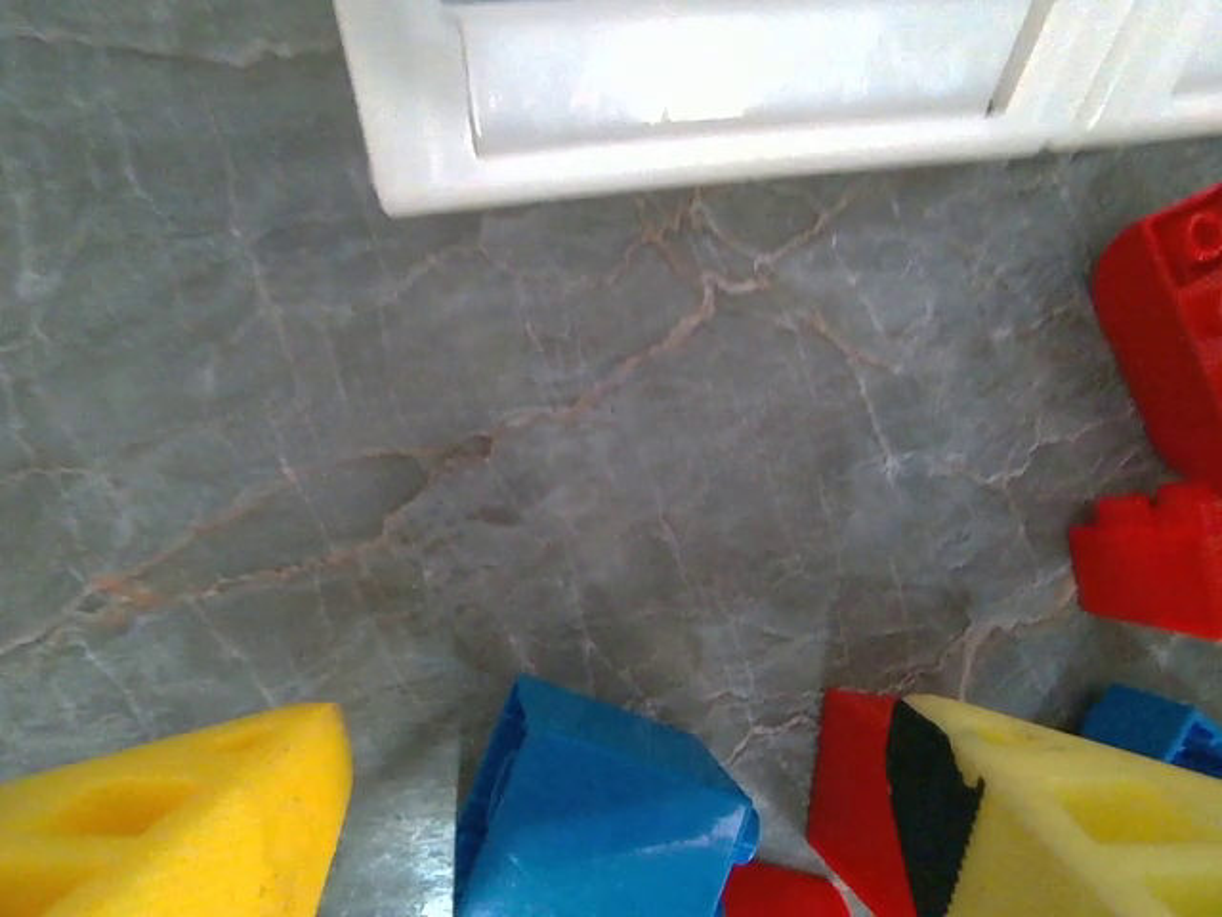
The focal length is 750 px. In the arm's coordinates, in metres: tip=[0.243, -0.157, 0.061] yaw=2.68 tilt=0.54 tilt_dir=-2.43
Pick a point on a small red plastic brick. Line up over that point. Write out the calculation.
Small red plastic brick: at (858, 774)
Going straight down, the gripper lands at: (553, 653)
Offset right in the image ≈ 0.052 m
Offset up in the image ≈ -0.021 m
Image right, in the arm's axes = (cos(yaw), sin(yaw)) = (cos(2.68), sin(2.68)) = (-0.895, 0.445)
Image up, in the arm's axes = (-sin(yaw), cos(yaw)) = (-0.445, -0.895)
Move = offset right × image right + offset up × image up = 0.052 × (-0.895, 0.445) + (-0.021) × (-0.445, -0.895) = (-0.037, 0.042) m
Target = tip + move = (0.243, -0.157) + (-0.037, 0.042) = (0.206, -0.115) m
Distance to move = √((-0.037)² + 0.042²) = 0.056 m
Lined up already (within 0.02 m)? 0.056 ≥ 0.02, so no
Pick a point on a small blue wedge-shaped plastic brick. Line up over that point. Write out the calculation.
Small blue wedge-shaped plastic brick: at (594, 812)
Going straight down, the gripper lands at: (553, 653)
Offset right in the image ≈ 0.001 m
Offset up in the image ≈ -0.017 m
Image right, in the arm's axes = (cos(yaw), sin(yaw)) = (cos(2.68), sin(2.68)) = (-0.895, 0.445)
Image up, in the arm's axes = (-sin(yaw), cos(yaw)) = (-0.445, -0.895)
Move = offset right × image right + offset up × image up = 0.001 × (-0.895, 0.445) + (-0.017) × (-0.445, -0.895) = (0.007, 0.016) m
Target = tip + move = (0.243, -0.157) + (0.007, 0.016) = (0.250, -0.141) m
Distance to move = √(0.007² + 0.016²) = 0.017 m
Lined up already (within 0.02 m)? 0.017 < 0.02, so yes
